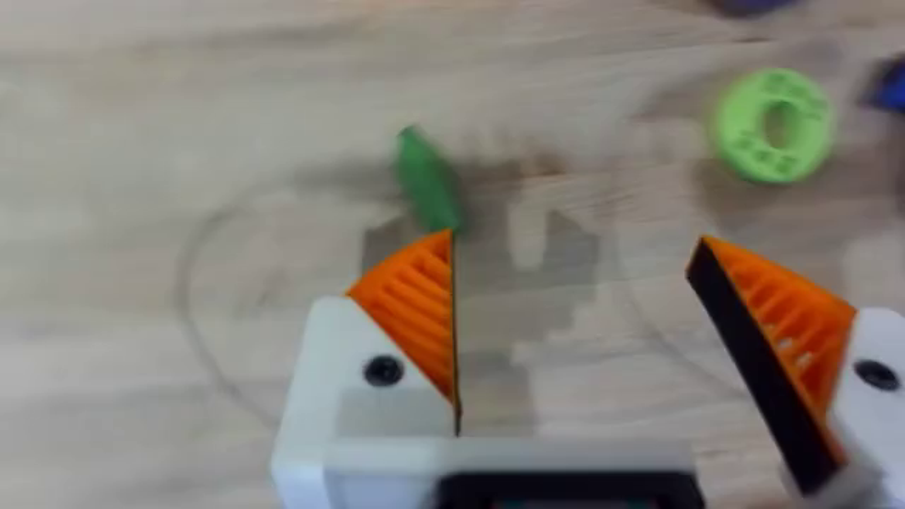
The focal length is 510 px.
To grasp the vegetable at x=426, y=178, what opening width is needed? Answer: 1.7 inches
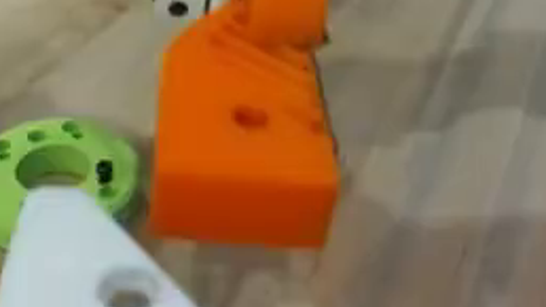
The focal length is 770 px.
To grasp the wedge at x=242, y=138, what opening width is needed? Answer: 1.5 inches
